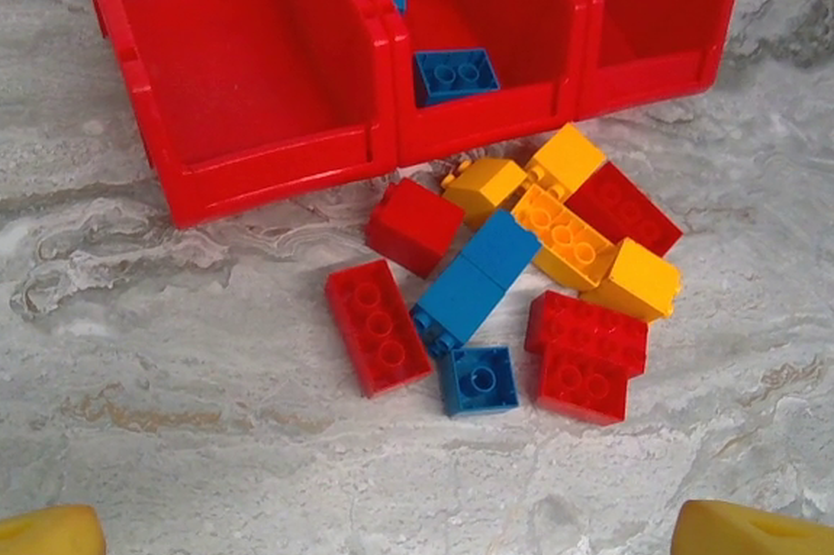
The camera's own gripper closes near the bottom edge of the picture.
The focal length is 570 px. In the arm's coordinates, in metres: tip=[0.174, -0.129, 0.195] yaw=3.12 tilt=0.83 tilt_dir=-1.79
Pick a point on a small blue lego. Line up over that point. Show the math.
Small blue lego: pixel (461, 299)
Going straight down, the gripper lands at: (298, 535)
Error right in the image ≈ 0.074 m
Error up in the image ≈ 0.112 m
Image right, in the arm's axes = (cos(yaw), sin(yaw)) = (cos(3.12), sin(3.12)) = (-1.000, 0.022)
Image up, in the arm's axes = (-sin(yaw), cos(yaw)) = (-0.022, -1.000)
Move = error right × image right + error up × image up = 0.074 × (-1.000, 0.022) + 0.112 × (-0.022, -1.000) = (-0.076, -0.110) m
Target = tip + move = (0.174, -0.129) + (-0.076, -0.110) = (0.098, -0.239) m
Distance to move = √((-0.076)² + (-0.110)²) = 0.134 m
Lined up before moving (within 0.02 m)? 0.134 ≥ 0.02, so no
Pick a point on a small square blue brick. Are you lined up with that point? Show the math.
Small square blue brick: pixel (504, 248)
Going straight down, the gripper lands at: (298, 535)
Error right in the image ≈ 0.099 m
Error up in the image ≈ 0.143 m
Image right, in the arm's axes = (cos(yaw), sin(yaw)) = (cos(3.12), sin(3.12)) = (-1.000, 0.022)
Image up, in the arm's axes = (-sin(yaw), cos(yaw)) = (-0.022, -1.000)
Move = error right × image right + error up × image up = 0.099 × (-1.000, 0.022) + 0.143 × (-0.022, -1.000) = (-0.102, -0.141) m
Target = tip + move = (0.174, -0.129) + (-0.102, -0.141) = (0.072, -0.270) m
Distance to move = √((-0.102)² + (-0.141)²) = 0.174 m
Lined up (within 0.02 m)? 0.174 ≥ 0.02, so no
